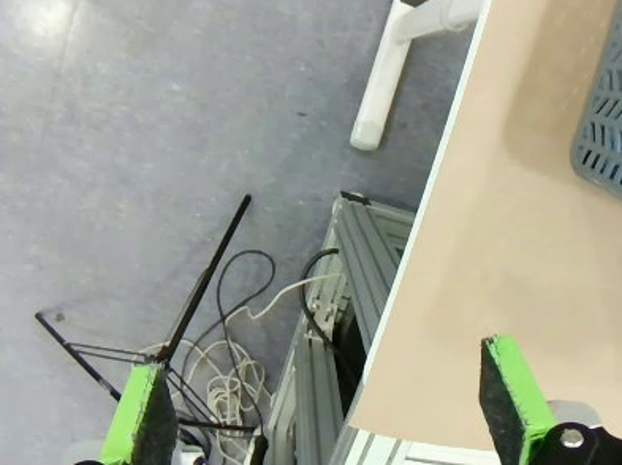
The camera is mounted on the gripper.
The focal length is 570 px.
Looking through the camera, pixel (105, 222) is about 1231 mm away.
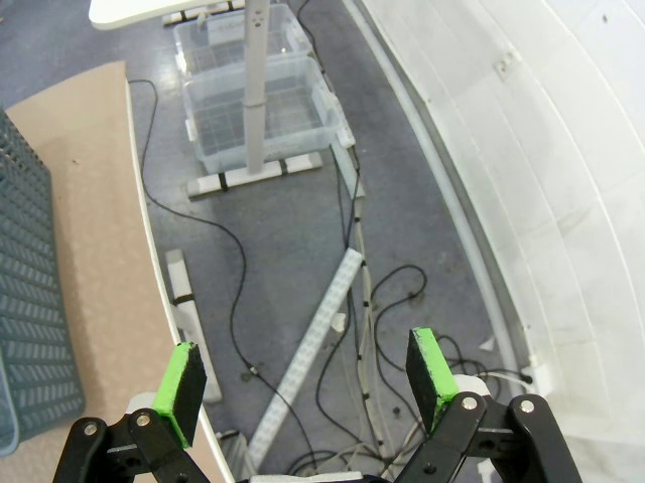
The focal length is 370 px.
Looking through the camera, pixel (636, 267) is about 708 mm away.
